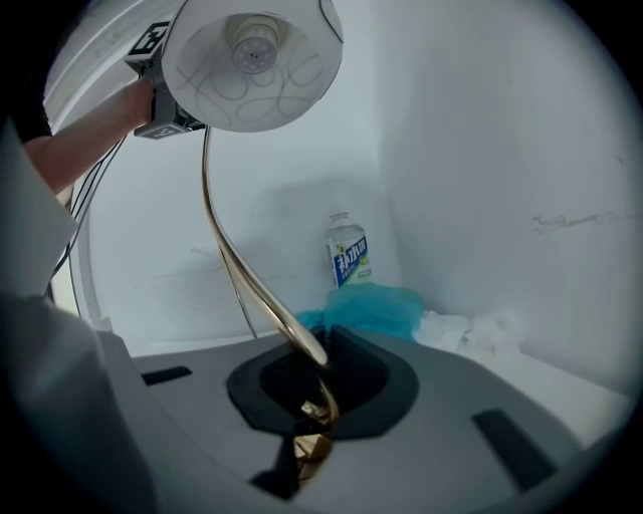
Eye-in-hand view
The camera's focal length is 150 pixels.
10 cm — is the spot at pixel x=306, y=141 closer than that to the camera? Answer yes or no. No.
need distance the spot at pixel x=306, y=141 to the spot at pixel x=382, y=158 15.0 cm.
How far from the camera would you say the spot at pixel x=332, y=201 is? 26.6 cm.
